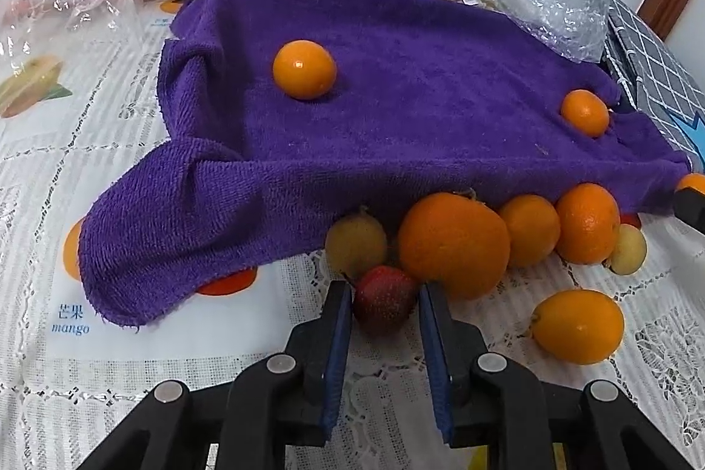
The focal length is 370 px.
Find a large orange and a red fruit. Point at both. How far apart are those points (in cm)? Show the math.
Large orange: at (452, 241), depth ~ 12.2 cm
Red fruit: at (385, 298), depth ~ 11.6 cm
Offset across the image ~ 2.8 cm
Depth offset = 12.2 - 11.6 = 0.6 cm
Distance = sqrt(offset across the image**2 + depth offset**2) = sqrt(2.8**2 + 0.6**2) = 2.9 cm
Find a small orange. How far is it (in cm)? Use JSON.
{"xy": [304, 71], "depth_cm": 18.3}
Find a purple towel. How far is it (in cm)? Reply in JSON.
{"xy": [442, 98], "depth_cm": 23.7}
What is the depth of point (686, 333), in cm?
16.0
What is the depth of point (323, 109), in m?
0.20
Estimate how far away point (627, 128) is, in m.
0.27
